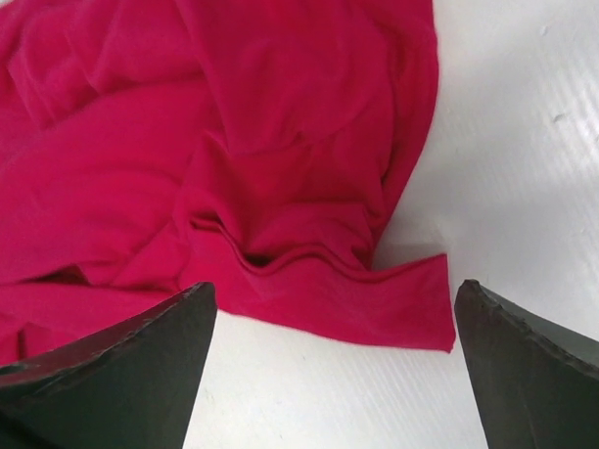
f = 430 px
Aligning the TCP with the red cloth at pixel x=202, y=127 requires a shift to the left.
